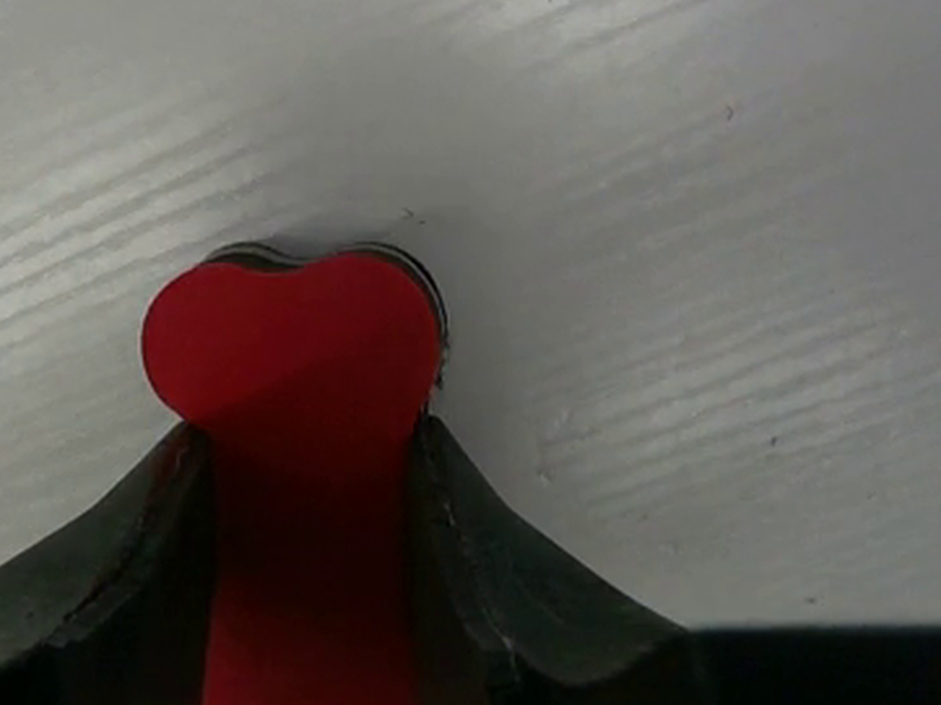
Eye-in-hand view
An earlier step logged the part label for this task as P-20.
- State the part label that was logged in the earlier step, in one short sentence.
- The logged part label was P-20.
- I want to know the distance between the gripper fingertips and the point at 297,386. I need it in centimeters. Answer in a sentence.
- The distance from the fingertips to the point at 297,386 is 1.9 cm.
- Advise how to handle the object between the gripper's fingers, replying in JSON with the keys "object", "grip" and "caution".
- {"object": "red object with a two-lobed end", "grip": "hold it by the narrower part below the lobes, with one finger on each side", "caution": "close gently and check that the grip is steady before lifting"}
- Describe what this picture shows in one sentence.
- A red object with a rounded, two-lobed end is between two dark gripper fingers above a pale surface with a ridged, wood-like grain.
